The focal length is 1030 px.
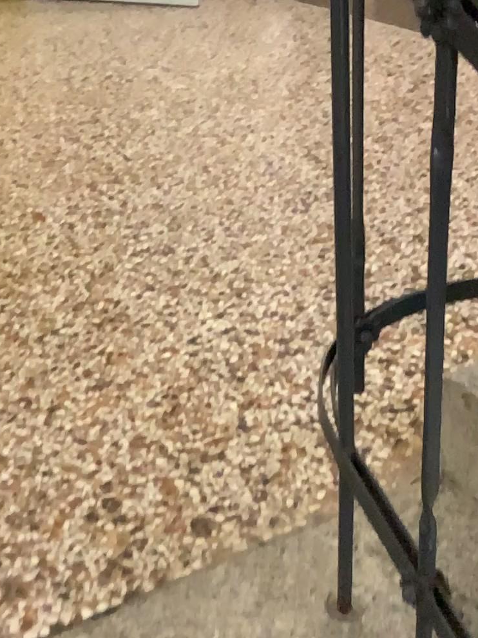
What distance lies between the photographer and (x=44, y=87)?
3.34 metres

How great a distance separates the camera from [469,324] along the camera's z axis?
1.64 meters

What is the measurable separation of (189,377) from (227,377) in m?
0.06

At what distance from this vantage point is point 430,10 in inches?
29.2

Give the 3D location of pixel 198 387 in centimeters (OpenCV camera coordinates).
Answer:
(-6, 11, 165)

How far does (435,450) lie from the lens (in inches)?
40.1

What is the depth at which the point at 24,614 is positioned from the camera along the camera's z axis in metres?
1.21

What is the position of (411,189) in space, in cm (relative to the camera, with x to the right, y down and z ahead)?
(40, -30, 240)

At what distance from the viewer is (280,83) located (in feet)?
10.6

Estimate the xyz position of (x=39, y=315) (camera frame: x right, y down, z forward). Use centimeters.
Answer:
(-37, -1, 190)

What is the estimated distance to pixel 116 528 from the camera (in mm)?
1347

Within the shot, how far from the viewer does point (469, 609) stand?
117 cm

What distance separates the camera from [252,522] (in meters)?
1.35

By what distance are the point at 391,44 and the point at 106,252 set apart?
77.5 inches

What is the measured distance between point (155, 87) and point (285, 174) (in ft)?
3.12
